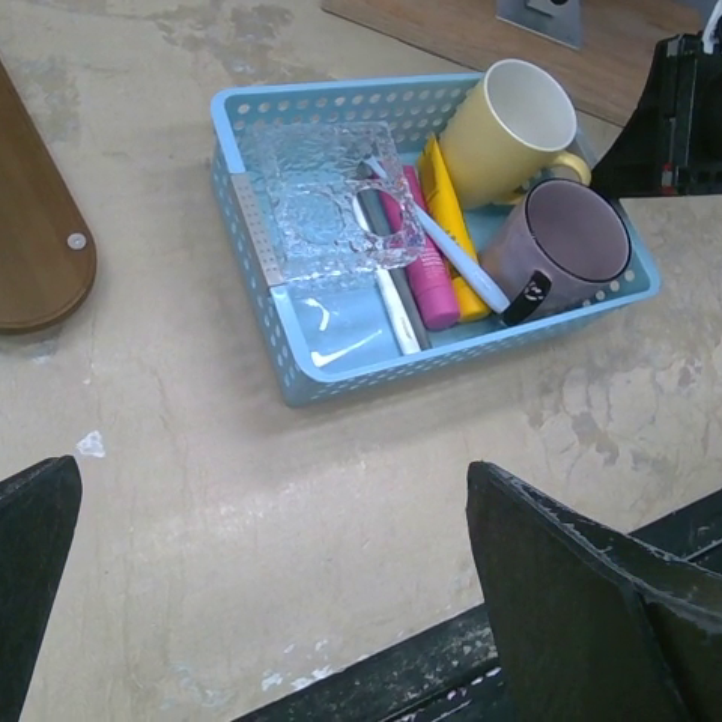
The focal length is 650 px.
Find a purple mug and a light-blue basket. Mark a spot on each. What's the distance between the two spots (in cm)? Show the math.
Purple mug: at (558, 251), depth ≈ 47.9 cm
Light-blue basket: at (408, 101), depth ≈ 49.6 cm
Offset across the image ≈ 16.1 cm
Depth offset = 49.6 − 47.9 = 1.7 cm
Distance = √(offset across the image² + depth offset²) = √(16.1² + 1.7²) = 16.2 cm
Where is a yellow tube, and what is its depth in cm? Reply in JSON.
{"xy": [433, 176], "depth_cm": 51.3}
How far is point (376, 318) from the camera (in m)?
0.486
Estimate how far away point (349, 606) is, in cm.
41.4
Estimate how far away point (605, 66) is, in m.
0.673
